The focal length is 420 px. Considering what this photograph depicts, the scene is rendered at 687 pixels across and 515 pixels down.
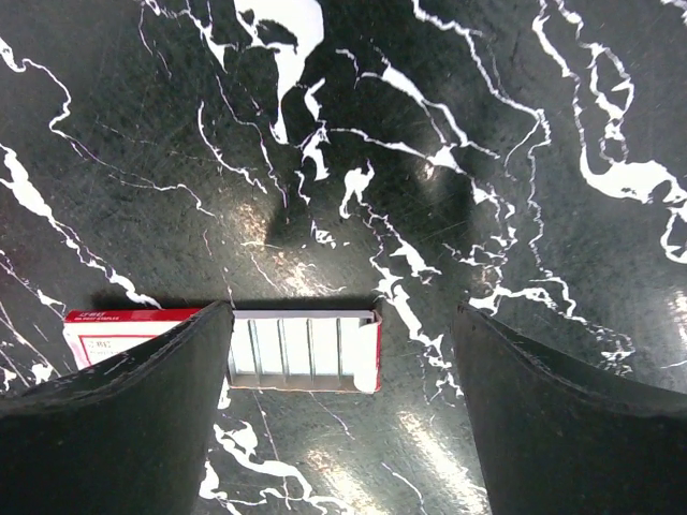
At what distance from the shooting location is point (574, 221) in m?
0.165

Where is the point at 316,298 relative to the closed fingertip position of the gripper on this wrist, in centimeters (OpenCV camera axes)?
(-1.2, -0.3, 3.7)

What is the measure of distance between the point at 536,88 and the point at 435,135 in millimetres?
38

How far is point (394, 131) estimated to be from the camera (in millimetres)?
155

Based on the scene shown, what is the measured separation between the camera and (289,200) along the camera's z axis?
16.8 cm

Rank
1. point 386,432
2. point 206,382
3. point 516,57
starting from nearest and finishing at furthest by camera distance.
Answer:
point 206,382, point 516,57, point 386,432

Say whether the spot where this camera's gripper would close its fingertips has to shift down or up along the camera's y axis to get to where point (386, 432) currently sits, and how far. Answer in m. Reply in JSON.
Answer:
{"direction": "down", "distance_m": 0.069}

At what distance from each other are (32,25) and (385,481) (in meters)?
0.259

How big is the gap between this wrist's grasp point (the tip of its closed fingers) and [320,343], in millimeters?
42

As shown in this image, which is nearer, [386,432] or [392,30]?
[392,30]

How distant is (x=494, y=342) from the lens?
0.351ft

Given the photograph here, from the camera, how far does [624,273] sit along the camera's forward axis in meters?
0.173

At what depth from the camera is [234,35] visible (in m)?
0.144

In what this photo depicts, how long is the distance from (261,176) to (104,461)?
0.380 ft

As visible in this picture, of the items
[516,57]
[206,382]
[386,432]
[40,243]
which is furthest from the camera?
[386,432]

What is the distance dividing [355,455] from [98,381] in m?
0.175

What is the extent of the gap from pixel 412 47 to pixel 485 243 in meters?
0.079

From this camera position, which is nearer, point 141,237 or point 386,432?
point 141,237

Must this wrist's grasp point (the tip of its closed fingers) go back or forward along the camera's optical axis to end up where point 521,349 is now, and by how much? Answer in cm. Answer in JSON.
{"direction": "back", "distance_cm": 5.0}

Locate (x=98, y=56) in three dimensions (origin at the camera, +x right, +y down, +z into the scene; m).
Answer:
(-0.090, -0.074, 0.150)

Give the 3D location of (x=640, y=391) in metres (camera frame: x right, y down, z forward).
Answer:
(0.051, 0.023, 0.073)

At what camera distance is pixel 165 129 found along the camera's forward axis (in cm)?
15.9

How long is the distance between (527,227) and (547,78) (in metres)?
0.055

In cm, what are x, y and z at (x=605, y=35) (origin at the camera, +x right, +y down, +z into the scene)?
(8.6, -7.5, 13.8)

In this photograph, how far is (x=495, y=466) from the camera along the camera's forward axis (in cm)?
10.7

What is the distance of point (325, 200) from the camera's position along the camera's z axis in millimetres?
167

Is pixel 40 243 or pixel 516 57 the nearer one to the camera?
pixel 516 57
